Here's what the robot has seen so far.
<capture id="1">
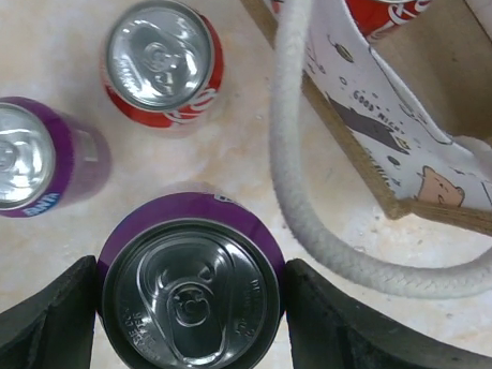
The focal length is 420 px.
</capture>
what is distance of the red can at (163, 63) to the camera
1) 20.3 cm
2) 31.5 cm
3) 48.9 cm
1) 20.3 cm
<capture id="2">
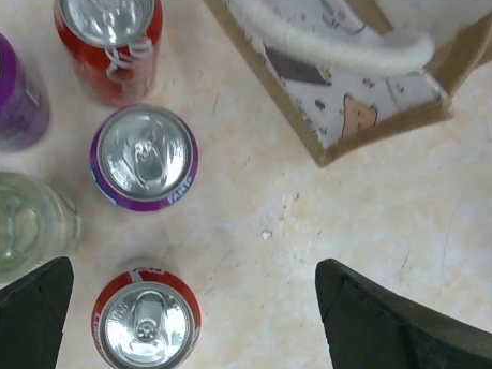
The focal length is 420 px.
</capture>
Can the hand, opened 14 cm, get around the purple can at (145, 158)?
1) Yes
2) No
1) Yes
